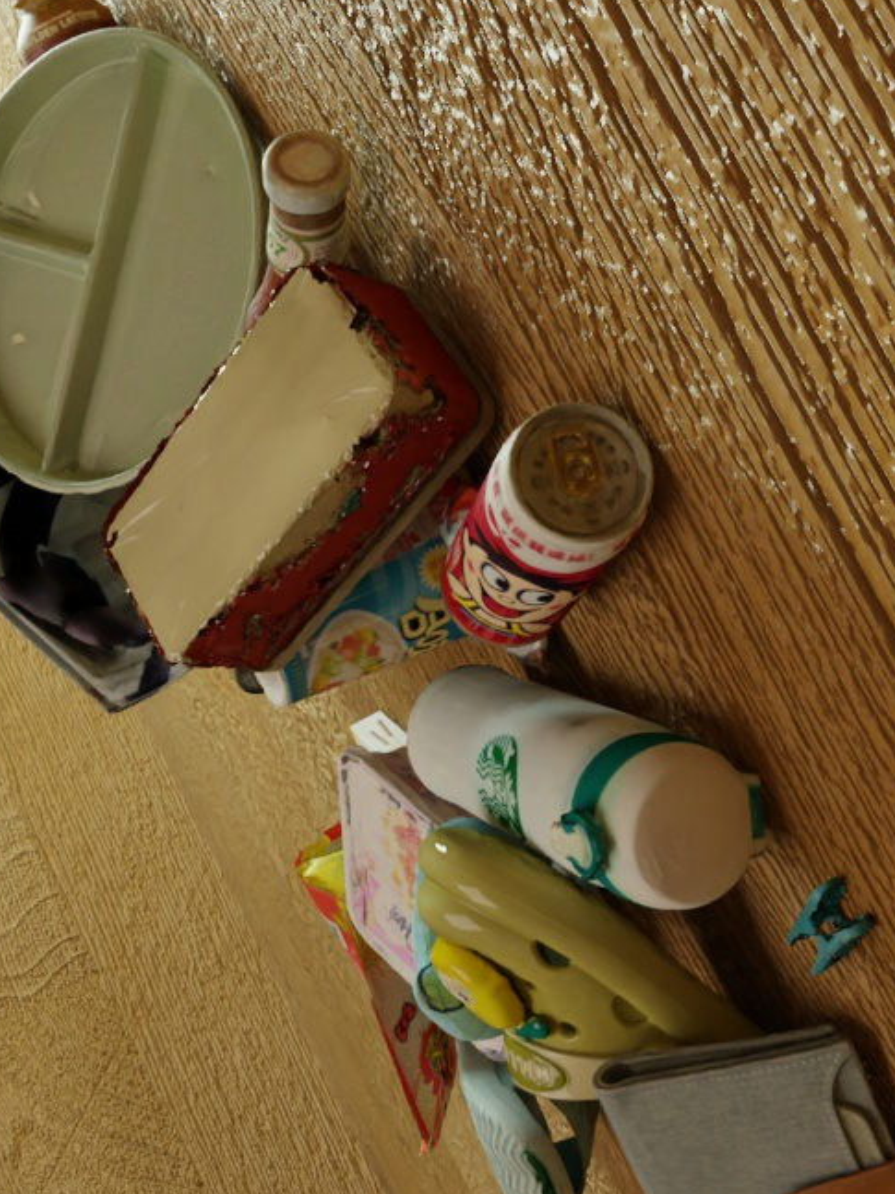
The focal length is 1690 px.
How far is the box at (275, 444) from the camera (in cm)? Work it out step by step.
Edges: (421, 315), (149, 630)
Physical size parallel to the image plane: about 17.0 cm
Apparent size = sqrt((421 - 149)^2 + (630 - 315)^2) = 416 px
Depth = focal length * physical size / apparent size = 1690 * 17.0 / 416 = 69.1 cm
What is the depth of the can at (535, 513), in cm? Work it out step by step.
Edges: (619, 414), (471, 636)
Physical size parallel to the image plane: about 9.6 cm
Apparent size = sqrt((619 - 471)^2 + (636 - 414)^2) = 267 px
Depth = focal length * physical size / apparent size = 1690 * 9.6 / 267 = 60.8 cm
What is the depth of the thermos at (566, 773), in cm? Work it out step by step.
Edges: (410, 712), (756, 854)
Physical size parallel to the image plane: about 15.1 cm
Apparent size = sqrt((756 - 410)^2 + (854 - 712)^2) = 374 px
Depth = focal length * physical size / apparent size = 1690 * 15.1 / 374 = 68.2 cm
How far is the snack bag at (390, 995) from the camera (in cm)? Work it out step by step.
Edges: (318, 837), (444, 1119)
Physical size parallel to the image plane: about 19.9 cm
Apparent size = sqrt((444 - 318)^2 + (1119 - 837)^2) = 309 px
Depth = focal length * physical size / apparent size = 1690 * 19.9 / 309 = 108.8 cm
